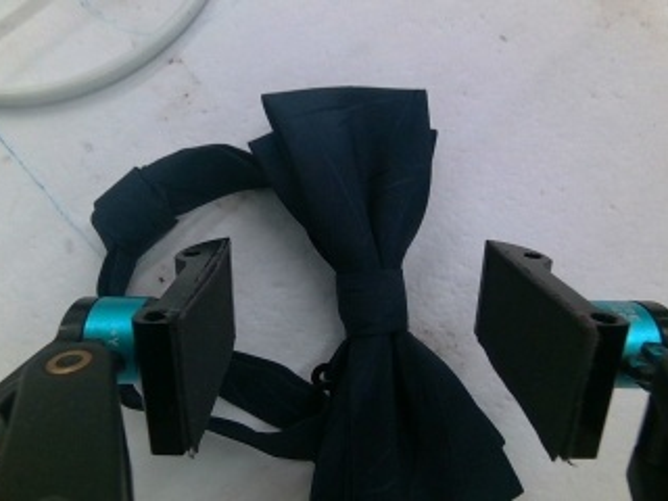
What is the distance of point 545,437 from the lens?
79 mm

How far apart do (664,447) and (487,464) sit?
0.060 meters

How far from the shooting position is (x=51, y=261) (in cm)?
13.6

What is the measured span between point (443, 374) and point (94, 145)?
0.129 m

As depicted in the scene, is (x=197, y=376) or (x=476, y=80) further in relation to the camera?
(x=476, y=80)

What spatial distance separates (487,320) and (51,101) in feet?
0.504

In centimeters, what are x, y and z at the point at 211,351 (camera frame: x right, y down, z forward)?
(-2.3, 1.9, 8.3)

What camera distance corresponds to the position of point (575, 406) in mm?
72

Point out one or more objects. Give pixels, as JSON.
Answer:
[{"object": "bow tie", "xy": [403, 439]}]

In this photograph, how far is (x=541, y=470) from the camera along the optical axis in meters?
0.124

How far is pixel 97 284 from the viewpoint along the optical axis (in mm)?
128

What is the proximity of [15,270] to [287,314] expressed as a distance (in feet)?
0.281

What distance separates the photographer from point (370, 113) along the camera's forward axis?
12.7cm

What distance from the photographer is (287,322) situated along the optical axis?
132 millimetres

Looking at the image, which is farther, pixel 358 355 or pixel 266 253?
pixel 266 253

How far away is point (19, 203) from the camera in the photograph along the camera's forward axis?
0.141m

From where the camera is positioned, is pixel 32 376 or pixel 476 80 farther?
pixel 476 80

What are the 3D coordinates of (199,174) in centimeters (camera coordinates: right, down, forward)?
(-3.9, -2.2, 13.0)
